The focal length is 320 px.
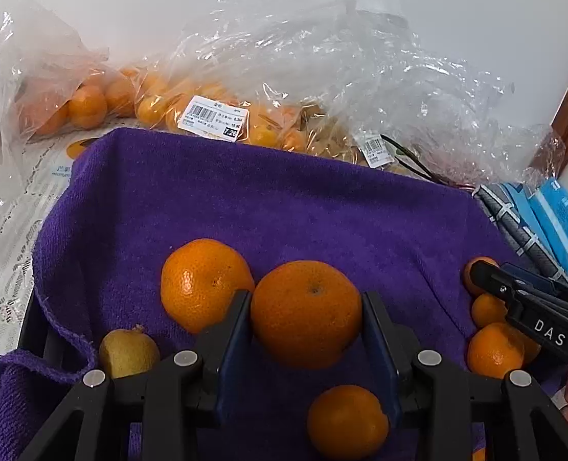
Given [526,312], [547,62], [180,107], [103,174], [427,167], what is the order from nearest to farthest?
1. [526,312]
2. [103,174]
3. [180,107]
4. [427,167]
5. [547,62]

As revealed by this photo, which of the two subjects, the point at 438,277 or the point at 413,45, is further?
the point at 413,45

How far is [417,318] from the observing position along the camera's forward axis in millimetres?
183

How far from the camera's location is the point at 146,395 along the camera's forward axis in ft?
0.21

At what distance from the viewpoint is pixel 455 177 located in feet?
1.02

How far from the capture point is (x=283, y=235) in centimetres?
20.6

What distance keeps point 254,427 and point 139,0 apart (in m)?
0.39

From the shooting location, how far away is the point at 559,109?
16.57 inches

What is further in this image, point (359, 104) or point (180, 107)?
point (359, 104)

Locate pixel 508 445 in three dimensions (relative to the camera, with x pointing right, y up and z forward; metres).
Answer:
(0.049, -0.050, 0.044)

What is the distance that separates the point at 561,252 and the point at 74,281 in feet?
1.45

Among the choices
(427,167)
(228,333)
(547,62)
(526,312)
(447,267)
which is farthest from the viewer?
(547,62)

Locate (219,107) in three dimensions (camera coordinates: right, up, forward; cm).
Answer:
(-5.9, 10.9, 26.1)

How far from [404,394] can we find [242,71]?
0.984 feet

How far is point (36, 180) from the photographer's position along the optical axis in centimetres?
17.5

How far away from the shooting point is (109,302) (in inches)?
5.24

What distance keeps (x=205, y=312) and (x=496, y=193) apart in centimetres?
29.1

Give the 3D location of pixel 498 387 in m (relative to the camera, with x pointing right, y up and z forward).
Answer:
(0.057, -0.044, 0.062)

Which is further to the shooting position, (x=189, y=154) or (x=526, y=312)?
(x=189, y=154)

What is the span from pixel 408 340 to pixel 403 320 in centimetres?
10.4

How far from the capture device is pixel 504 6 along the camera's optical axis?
0.944 feet

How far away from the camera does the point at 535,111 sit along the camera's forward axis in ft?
1.39

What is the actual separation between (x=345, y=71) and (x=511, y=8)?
318mm
